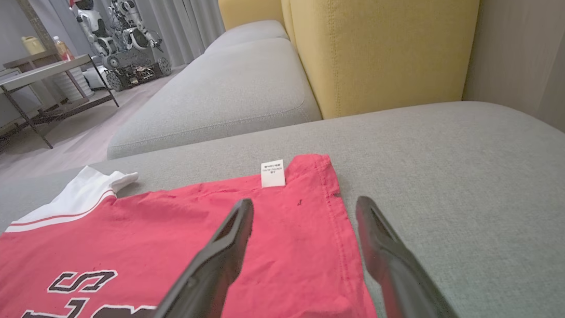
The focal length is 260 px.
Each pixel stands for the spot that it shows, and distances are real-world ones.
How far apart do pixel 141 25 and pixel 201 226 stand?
11.479ft

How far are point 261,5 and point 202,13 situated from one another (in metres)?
1.19

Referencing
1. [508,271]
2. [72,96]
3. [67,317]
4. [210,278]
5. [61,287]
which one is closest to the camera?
[210,278]

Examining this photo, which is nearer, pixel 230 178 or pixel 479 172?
pixel 479 172

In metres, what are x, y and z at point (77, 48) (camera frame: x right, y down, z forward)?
(-2.540, -1.370, 3.417)

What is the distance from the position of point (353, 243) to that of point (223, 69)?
86.4 cm

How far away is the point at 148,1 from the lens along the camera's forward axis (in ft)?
10.85

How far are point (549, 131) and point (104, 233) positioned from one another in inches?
21.67

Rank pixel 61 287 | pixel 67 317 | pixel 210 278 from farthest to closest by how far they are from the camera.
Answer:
pixel 61 287 > pixel 67 317 > pixel 210 278

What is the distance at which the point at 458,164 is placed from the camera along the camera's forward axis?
0.865ft

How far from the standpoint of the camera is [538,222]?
0.610ft

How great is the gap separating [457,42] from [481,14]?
0.227 ft

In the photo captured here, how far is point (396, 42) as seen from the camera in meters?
0.49

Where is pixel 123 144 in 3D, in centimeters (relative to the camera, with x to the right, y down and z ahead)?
(-38.8, -3.4, 65.8)

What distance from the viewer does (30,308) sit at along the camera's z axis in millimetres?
220

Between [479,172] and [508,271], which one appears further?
[479,172]

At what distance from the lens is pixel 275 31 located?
5.936ft

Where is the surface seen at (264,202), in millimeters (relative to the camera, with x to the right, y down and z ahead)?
(-18, 45, 260)

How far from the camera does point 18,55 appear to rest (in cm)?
255.4

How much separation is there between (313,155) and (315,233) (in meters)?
0.10

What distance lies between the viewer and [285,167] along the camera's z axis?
31.5 cm

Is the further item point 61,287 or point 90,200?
point 90,200

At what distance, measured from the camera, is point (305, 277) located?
18.3 cm
